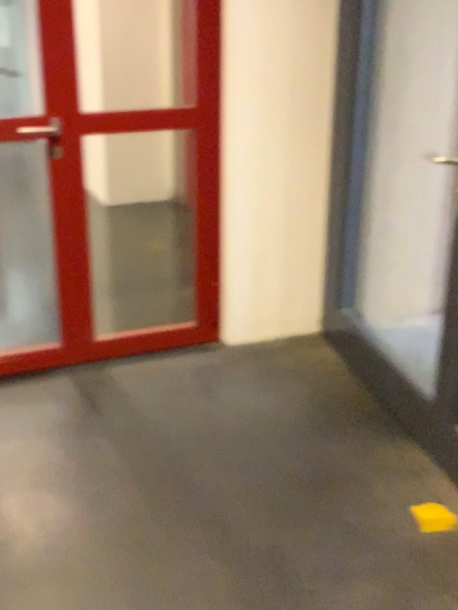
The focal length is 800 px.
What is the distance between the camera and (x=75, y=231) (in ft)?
10.8

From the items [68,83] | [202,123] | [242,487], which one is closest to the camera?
[242,487]

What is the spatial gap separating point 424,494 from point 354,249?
4.27 feet

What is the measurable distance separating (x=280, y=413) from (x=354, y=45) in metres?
1.53

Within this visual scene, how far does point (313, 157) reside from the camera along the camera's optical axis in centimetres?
350

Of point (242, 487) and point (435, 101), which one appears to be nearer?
point (242, 487)

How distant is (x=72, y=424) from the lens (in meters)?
3.02

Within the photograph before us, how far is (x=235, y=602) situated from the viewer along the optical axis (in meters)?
2.19

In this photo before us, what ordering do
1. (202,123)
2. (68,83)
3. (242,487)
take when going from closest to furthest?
1. (242,487)
2. (68,83)
3. (202,123)

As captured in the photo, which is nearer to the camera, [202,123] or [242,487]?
[242,487]

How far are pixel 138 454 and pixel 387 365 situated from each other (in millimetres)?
1071

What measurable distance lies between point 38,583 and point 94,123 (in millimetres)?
1765

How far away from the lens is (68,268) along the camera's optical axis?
10.9 ft

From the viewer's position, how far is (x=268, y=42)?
3262 mm

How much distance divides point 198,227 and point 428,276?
114cm

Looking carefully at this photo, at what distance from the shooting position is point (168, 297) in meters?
4.32

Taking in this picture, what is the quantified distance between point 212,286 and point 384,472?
1.25 meters

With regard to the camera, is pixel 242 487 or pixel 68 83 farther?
pixel 68 83

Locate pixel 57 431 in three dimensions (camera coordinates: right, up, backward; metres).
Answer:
(-0.64, -0.47, -2.97)

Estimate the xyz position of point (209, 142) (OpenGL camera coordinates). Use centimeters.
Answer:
(-8, 69, -338)

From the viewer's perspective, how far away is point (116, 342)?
3.57 meters

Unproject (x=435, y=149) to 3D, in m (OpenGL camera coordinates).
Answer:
(0.93, 0.70, -3.61)

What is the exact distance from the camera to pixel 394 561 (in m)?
2.34
